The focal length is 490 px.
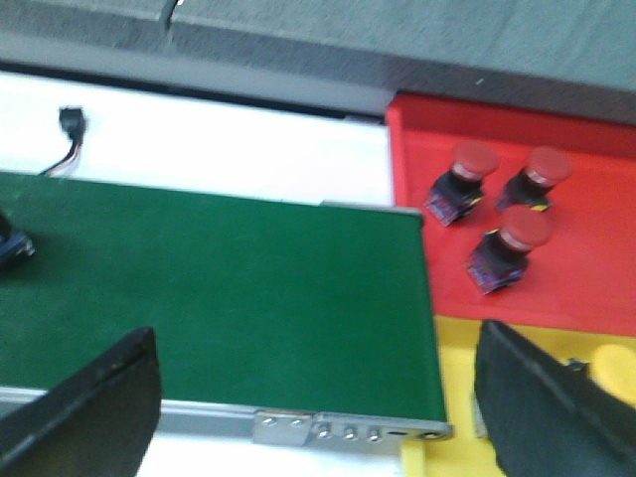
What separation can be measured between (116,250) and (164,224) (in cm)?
3.5

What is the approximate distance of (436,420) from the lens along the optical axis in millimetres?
280

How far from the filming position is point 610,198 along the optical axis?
19.88 inches

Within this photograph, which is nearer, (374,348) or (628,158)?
(374,348)

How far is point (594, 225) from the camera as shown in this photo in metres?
0.48

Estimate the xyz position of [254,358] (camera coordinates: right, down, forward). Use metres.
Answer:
(-0.035, 0.077, 0.288)

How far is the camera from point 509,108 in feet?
1.62

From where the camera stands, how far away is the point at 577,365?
0.34 meters

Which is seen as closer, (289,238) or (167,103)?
(289,238)

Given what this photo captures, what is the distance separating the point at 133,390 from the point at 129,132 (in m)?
0.41

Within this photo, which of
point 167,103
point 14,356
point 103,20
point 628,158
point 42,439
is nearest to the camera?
point 42,439

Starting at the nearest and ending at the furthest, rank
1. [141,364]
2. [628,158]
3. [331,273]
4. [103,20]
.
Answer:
[141,364] < [331,273] < [103,20] < [628,158]

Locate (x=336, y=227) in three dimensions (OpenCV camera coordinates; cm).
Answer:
(1.5, 0.0, 35.0)

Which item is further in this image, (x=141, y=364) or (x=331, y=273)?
(x=331, y=273)

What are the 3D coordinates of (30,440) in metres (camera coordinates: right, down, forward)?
(-0.040, 0.030, 0.069)

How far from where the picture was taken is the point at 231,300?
30.7 centimetres

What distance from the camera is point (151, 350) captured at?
0.345 feet

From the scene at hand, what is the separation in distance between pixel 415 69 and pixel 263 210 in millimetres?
215

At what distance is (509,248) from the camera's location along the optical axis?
1.218 feet

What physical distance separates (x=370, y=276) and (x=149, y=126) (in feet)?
0.91

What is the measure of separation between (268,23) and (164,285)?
0.27 metres

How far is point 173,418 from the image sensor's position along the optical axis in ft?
0.93
